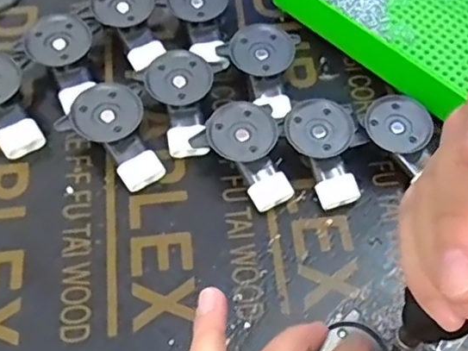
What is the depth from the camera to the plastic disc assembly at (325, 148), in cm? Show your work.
Edges: (306, 100), (356, 201)
Real size parallel to the image plane ≈ 7.2 cm
Size in pixels = √((356 − 306)² + (201 − 100)²) = 113 px
Focal length ≈ 580 px
Depth = focal length × real size ÷ size in pixels = 580 × 7.2 ÷ 113 = 37.0 cm
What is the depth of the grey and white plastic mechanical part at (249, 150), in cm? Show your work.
Edges: (212, 113), (293, 195)
Real size parallel to the image plane ≈ 7.3 cm
Size in pixels = √((293 − 212)² + (195 − 113)²) = 115 px
Depth = focal length × real size ÷ size in pixels = 580 × 7.3 ÷ 115 = 36.8 cm
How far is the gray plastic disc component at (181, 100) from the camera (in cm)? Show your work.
Edges: (178, 49), (178, 159)
Real size parallel to the image plane ≈ 7.2 cm
Size in pixels = 159 − 49 = 110 px
Depth = focal length × real size ÷ size in pixels = 580 × 7.2 ÷ 110 = 38.0 cm
